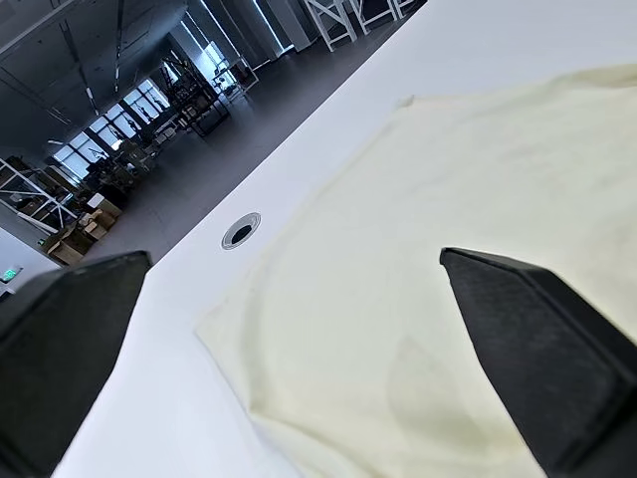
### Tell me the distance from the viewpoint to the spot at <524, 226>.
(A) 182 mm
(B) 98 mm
A

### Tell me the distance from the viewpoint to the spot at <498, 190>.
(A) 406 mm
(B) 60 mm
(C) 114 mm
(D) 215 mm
D

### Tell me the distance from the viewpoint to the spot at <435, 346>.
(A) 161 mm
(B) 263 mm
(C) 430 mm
A

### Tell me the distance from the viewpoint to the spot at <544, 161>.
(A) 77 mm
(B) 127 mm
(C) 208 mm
C

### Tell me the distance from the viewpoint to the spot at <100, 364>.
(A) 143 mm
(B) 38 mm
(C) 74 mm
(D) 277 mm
C

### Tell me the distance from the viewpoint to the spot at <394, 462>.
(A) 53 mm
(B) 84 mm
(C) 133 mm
C

